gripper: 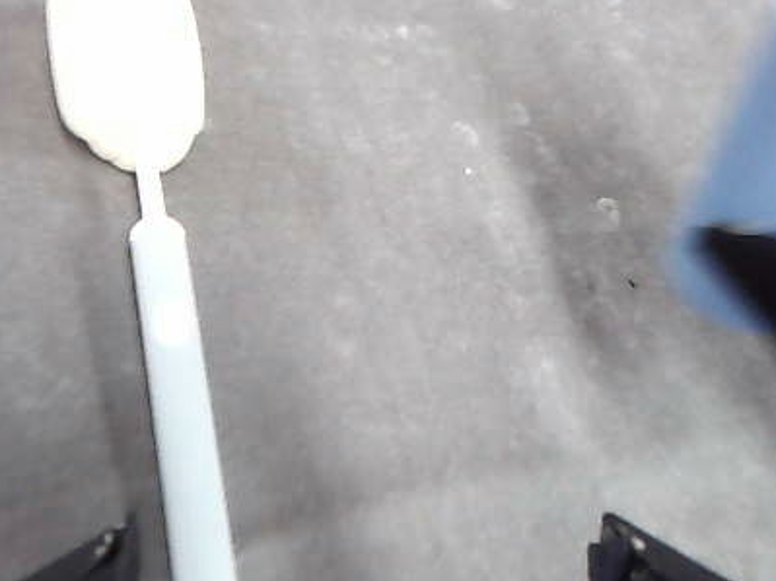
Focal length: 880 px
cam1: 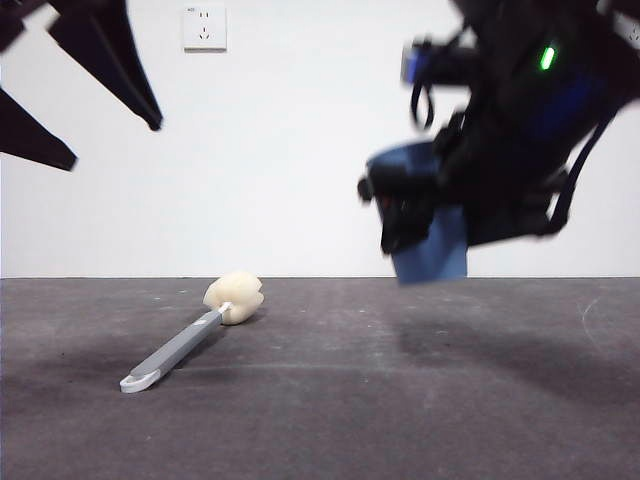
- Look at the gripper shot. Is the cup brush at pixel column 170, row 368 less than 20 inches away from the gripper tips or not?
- yes
